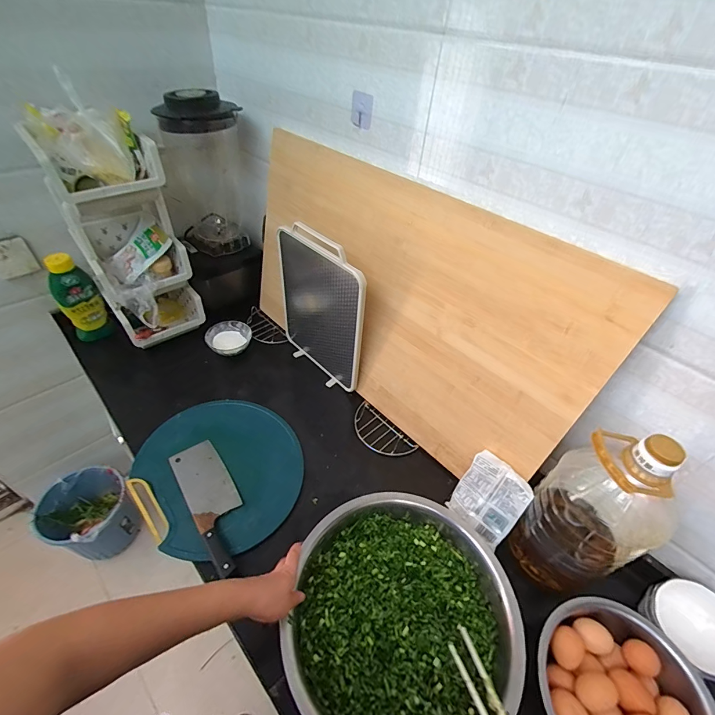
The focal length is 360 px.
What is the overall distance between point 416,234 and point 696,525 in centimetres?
67.3

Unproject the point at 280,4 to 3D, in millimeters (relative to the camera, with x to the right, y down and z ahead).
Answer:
(-155, -707, 729)

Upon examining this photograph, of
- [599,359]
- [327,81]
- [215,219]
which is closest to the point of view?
[599,359]

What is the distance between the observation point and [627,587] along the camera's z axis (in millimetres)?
643

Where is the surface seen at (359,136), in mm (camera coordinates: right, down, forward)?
(4, -442, 729)

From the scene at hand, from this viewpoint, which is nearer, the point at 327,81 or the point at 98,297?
the point at 327,81

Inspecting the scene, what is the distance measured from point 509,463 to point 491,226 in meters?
0.428

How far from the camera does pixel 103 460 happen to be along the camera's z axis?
54.13 inches

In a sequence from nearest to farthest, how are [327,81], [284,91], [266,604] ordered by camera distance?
[266,604] < [327,81] < [284,91]

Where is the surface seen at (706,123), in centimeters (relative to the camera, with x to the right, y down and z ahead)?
(37.1, -25.0, 38.8)

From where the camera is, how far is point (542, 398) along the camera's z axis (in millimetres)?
612

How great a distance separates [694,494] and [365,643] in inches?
21.70

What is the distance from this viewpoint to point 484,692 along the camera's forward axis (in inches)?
16.88

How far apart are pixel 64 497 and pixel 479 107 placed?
5.144ft

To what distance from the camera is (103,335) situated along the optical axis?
1.034 m

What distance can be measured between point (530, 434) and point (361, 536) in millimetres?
350

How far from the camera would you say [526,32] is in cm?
46.4

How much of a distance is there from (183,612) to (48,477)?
1289mm

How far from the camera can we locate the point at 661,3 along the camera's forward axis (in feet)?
1.227

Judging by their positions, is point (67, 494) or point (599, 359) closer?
point (599, 359)

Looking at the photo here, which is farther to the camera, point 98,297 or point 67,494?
point 67,494

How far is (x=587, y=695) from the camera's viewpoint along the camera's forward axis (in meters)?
0.513

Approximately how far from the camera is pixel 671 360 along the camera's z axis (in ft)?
1.659
